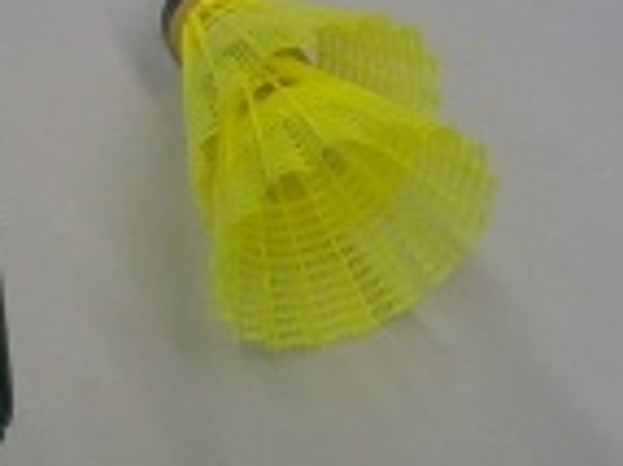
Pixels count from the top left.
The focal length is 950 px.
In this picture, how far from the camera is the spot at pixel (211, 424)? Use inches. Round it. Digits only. 8
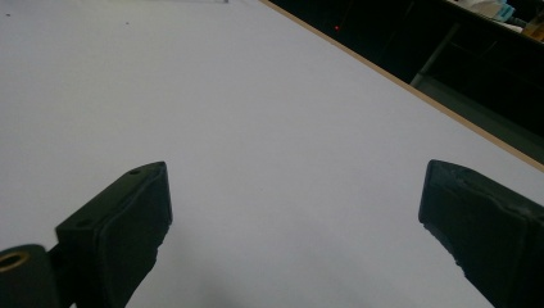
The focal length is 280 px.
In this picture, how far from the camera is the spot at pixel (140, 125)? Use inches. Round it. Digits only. 8
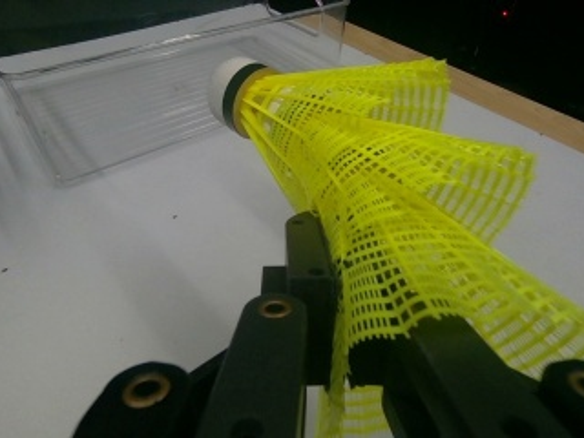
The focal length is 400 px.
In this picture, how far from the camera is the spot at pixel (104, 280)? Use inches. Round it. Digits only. 8
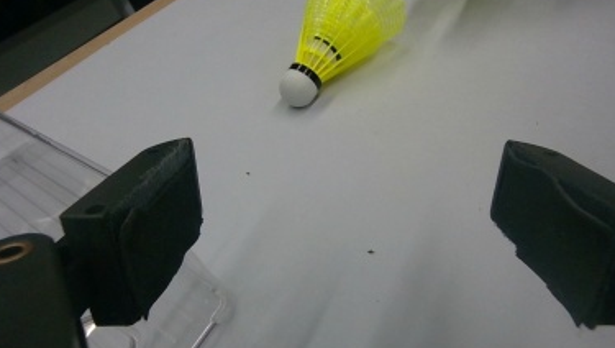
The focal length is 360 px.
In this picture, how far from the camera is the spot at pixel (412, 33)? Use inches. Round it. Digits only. 12
